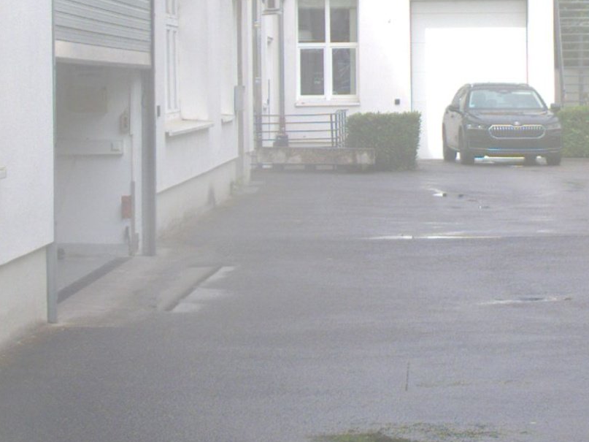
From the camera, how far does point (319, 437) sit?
11375 mm

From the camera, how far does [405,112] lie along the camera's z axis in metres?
51.7

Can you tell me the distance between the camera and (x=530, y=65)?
171ft

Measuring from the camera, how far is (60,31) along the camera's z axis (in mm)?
15702

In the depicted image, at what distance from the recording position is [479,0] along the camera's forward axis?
52.1 m

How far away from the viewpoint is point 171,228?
22596 millimetres

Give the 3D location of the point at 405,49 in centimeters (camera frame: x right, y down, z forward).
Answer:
(229, -352, 5156)

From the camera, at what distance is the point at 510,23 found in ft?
171

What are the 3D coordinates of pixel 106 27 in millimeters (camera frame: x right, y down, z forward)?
(-1359, -1382, 17999)

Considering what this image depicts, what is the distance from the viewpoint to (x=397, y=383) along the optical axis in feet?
42.8

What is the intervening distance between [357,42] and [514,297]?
110 ft

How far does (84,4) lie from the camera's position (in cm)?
1668

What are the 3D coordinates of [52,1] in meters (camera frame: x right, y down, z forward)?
(-1.48, -1.33, 15.28)
